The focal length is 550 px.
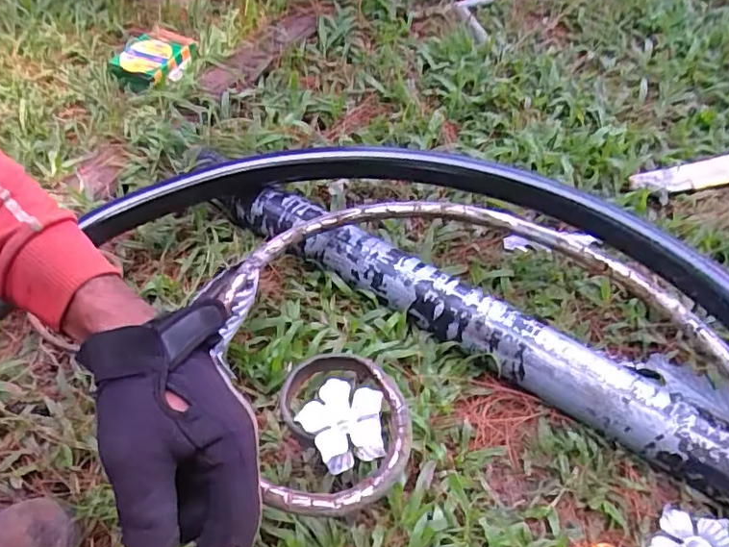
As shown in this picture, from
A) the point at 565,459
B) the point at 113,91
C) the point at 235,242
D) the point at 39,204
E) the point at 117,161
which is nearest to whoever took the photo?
the point at 39,204

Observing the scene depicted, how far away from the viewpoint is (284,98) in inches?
40.86

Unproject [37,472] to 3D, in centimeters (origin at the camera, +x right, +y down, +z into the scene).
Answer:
(-37.7, 22.9, 58.3)

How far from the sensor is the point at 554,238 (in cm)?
68.8

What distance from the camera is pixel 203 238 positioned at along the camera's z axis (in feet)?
2.624

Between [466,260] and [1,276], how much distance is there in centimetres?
57.4

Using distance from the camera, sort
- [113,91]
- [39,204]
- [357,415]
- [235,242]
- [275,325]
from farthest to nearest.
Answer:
[113,91] > [235,242] > [275,325] > [357,415] > [39,204]

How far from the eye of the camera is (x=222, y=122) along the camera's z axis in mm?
972

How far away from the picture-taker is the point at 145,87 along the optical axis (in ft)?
3.462

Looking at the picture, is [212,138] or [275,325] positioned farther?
[212,138]

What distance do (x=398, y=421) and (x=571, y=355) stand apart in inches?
9.03

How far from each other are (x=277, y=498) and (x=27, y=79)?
1.074m

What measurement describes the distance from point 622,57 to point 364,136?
535 millimetres

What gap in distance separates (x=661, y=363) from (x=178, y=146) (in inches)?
30.02

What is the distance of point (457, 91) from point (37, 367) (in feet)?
2.619

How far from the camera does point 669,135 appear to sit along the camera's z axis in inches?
37.64

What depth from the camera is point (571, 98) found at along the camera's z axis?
100.5 cm

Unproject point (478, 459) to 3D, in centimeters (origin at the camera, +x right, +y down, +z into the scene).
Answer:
(12.1, 20.4, 60.0)

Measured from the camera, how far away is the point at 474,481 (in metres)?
0.591

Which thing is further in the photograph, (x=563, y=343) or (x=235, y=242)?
(x=235, y=242)

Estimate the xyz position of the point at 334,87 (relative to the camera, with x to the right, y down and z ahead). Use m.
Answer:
(-0.061, -0.335, 1.030)

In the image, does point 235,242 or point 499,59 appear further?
point 499,59

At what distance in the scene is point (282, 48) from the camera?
3.716 feet
